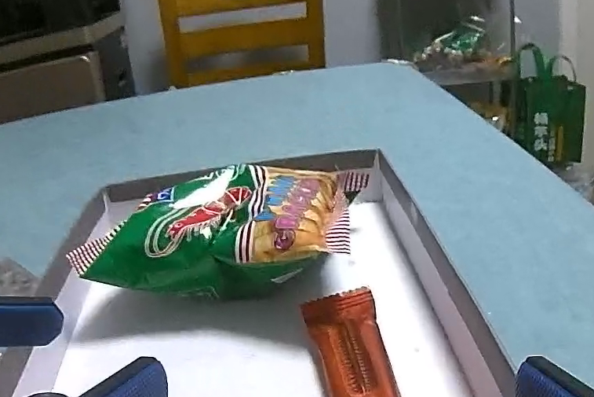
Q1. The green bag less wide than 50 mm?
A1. Nope.

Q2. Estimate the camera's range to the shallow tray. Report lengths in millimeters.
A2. 267 mm from the camera.

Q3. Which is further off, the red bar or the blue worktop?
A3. It's the blue worktop.

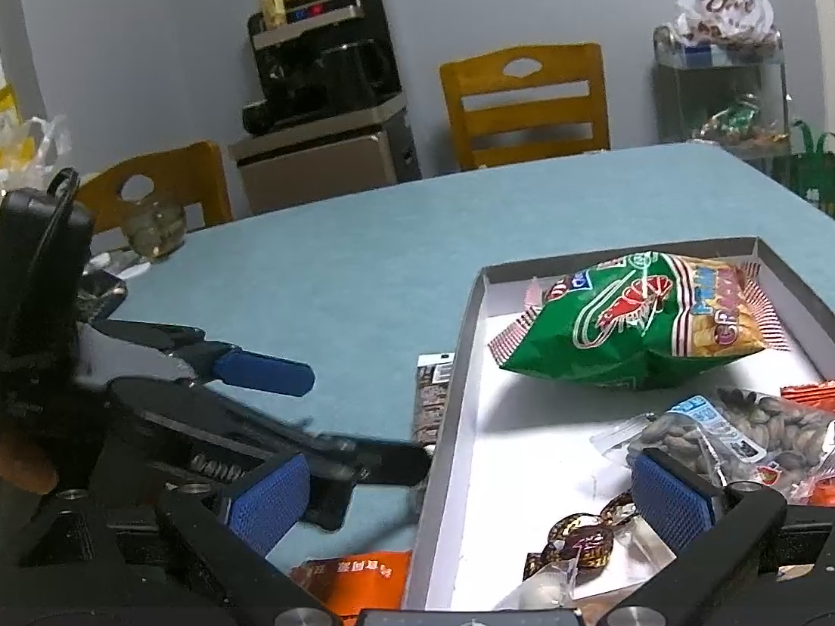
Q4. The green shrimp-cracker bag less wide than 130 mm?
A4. Yep.

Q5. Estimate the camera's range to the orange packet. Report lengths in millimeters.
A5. 185 mm from the camera.

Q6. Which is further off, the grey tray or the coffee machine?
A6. It's the coffee machine.

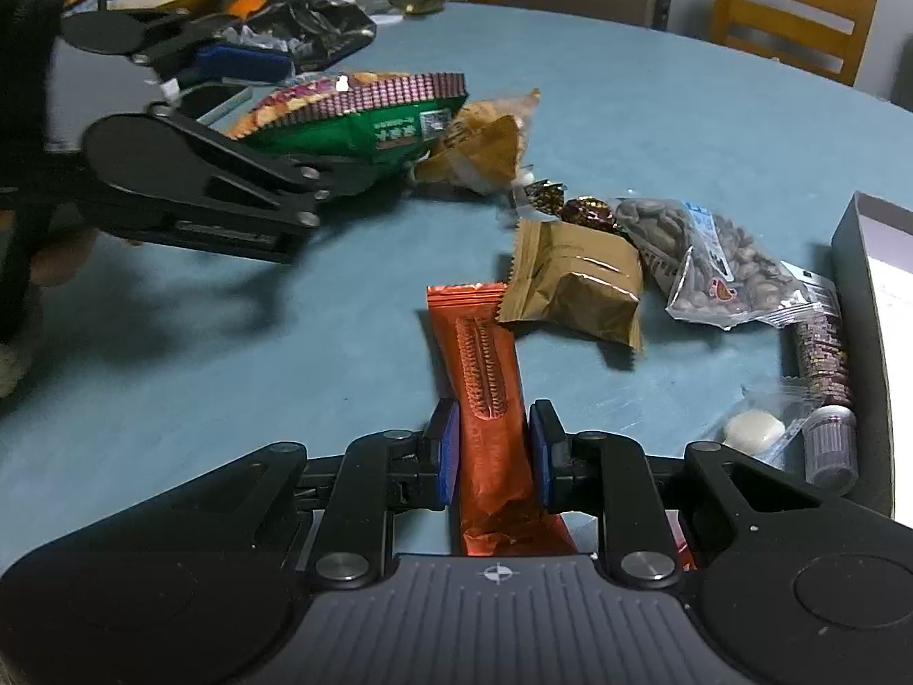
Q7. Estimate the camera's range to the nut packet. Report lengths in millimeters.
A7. 211 mm from the camera.

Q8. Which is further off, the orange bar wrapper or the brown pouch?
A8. It's the brown pouch.

